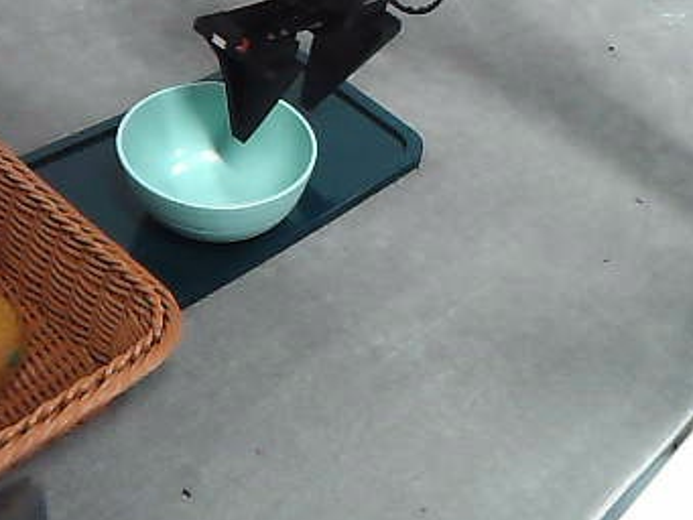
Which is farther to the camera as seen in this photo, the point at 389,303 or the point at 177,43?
the point at 177,43

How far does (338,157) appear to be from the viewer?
65.9cm

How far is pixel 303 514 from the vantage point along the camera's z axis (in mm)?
469

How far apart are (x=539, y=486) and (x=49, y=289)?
0.954 feet

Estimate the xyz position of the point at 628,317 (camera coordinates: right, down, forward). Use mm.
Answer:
(182, 37, 587)

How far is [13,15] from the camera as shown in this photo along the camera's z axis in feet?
2.413

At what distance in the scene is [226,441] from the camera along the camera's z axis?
494 mm

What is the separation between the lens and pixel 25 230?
52.6cm

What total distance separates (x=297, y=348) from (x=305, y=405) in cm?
4.0

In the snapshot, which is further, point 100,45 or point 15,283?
point 100,45

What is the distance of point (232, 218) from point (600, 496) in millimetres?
267

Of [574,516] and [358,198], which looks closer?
[574,516]

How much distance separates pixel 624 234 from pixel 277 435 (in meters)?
0.297

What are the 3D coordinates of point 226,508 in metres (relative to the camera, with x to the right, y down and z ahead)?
(-0.060, 0.126, 0.467)

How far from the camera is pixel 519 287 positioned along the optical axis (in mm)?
595

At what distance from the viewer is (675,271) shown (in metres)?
0.622

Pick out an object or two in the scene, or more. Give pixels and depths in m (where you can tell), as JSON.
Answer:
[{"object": "dark teal plate", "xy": [366, 151], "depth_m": 0.668}, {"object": "wicker basket", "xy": [72, 378]}, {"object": "empty mint-green bowl", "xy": [214, 161], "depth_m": 0.629}]

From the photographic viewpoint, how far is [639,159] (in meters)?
0.702
